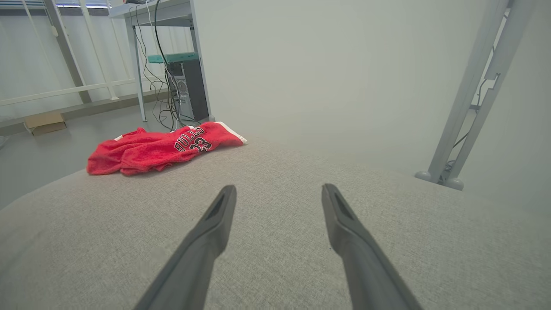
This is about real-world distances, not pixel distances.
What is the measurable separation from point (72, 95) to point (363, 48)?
6.965ft

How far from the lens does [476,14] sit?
1.316 ft

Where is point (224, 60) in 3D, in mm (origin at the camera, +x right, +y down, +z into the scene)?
(-207, -464, 875)

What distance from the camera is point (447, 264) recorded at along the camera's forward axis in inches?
7.01

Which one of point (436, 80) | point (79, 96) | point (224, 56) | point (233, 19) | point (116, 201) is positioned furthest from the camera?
point (79, 96)

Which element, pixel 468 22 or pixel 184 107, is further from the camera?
pixel 184 107

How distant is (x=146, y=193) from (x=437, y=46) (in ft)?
2.13

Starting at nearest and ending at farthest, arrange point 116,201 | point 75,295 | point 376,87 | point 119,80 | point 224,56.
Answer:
point 75,295 < point 116,201 < point 376,87 < point 224,56 < point 119,80

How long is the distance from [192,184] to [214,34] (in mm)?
804

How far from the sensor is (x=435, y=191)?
0.922 feet

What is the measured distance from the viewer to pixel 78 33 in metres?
1.53

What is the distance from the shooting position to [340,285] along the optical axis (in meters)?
0.17

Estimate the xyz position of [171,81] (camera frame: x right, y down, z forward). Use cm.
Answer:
(-68.4, -60.9, 139.9)

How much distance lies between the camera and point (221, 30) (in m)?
0.82

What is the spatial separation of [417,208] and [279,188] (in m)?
0.17

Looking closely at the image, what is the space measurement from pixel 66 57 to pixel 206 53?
144.5 centimetres

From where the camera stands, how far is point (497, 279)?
0.16 m

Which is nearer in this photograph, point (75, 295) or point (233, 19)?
point (75, 295)

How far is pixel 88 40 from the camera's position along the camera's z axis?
5.207ft

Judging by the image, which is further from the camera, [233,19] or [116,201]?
[233,19]

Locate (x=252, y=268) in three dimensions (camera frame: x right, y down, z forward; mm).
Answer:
(-20, 83, 183)

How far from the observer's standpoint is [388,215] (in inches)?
9.20

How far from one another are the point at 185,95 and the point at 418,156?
1.47 meters
